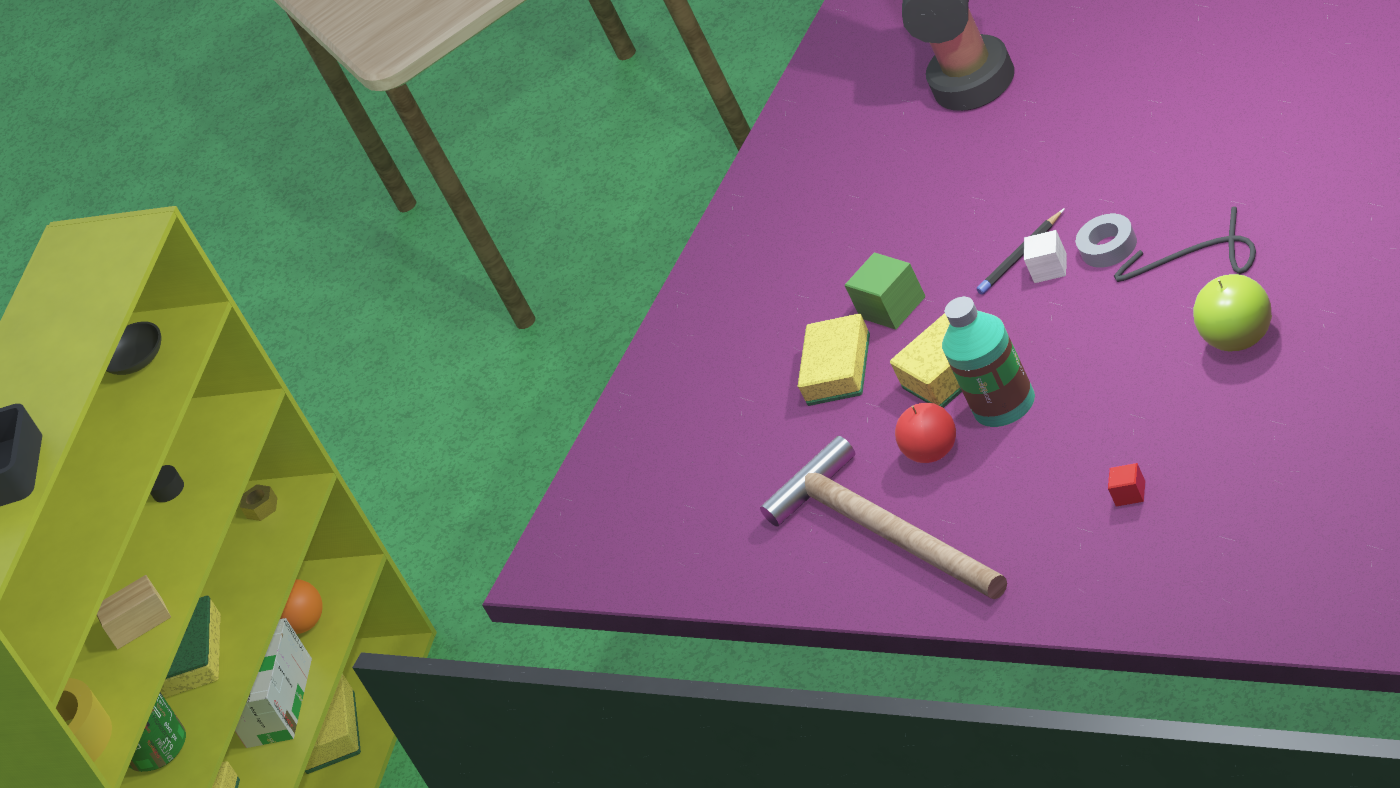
The segment joining the hammer at (875, 518) and the cube at (885, 290) has a length of 31 centimeters.
The range from the camera to the hammer at (875, 518) is 436 centimeters.
A straight line from pixel (834, 448) to the bottle at (986, 365) would be 19 centimeters long.
The z-distance from the camera to the cube at (885, 290) is 456 centimeters.
The estimated depth of the bottle at (986, 365) from the camera is 437 centimeters.
Measured from the camera, pixel (726, 613) is 438 centimeters away.
The range from the camera to pixel (955, 346) is 437 centimeters.
The scene depth at pixel (847, 455) is 446 centimeters.
